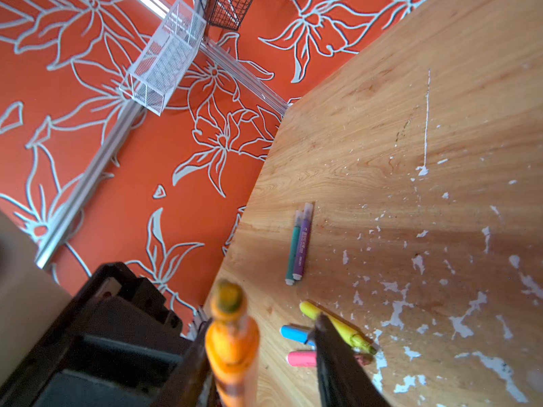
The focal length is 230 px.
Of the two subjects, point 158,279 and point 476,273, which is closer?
point 476,273

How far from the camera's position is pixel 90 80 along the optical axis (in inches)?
24.35

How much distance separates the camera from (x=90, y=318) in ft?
0.364

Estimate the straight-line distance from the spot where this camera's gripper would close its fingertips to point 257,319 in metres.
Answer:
0.369

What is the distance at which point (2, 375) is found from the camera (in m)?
0.099

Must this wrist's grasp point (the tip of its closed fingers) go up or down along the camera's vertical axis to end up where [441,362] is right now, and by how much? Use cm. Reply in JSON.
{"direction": "down", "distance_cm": 7.3}

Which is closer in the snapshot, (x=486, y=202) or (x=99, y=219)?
(x=486, y=202)

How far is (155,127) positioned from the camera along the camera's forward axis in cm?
69.1

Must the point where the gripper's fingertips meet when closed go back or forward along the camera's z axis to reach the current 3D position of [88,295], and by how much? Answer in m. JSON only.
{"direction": "forward", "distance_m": 0.033}

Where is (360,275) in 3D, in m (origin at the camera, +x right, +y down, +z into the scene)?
(0.110, 0.084, 0.287)

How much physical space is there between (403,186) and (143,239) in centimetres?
66.9

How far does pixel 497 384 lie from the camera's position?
161mm

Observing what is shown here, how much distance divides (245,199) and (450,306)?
2.210 feet

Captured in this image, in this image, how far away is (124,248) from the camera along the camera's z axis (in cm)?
64.1

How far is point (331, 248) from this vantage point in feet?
1.146

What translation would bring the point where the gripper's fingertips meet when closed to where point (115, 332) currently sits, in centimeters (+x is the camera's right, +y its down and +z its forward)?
(-6.9, 0.7, 0.9)

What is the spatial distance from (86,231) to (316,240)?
607 millimetres

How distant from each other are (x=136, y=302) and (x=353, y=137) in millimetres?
408

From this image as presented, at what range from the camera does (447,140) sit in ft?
0.875

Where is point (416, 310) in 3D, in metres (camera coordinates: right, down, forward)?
(0.137, 0.095, 0.220)

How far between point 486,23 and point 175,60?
64.7 centimetres

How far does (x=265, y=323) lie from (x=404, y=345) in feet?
0.789

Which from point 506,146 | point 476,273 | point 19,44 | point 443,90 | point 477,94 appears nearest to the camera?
point 476,273

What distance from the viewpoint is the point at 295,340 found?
318mm

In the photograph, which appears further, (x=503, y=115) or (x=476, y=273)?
(x=503, y=115)

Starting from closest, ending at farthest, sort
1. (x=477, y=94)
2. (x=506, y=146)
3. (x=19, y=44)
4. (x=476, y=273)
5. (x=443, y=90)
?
(x=476, y=273), (x=506, y=146), (x=477, y=94), (x=443, y=90), (x=19, y=44)

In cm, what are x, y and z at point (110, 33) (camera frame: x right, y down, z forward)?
(-46.9, -46.5, 64.5)
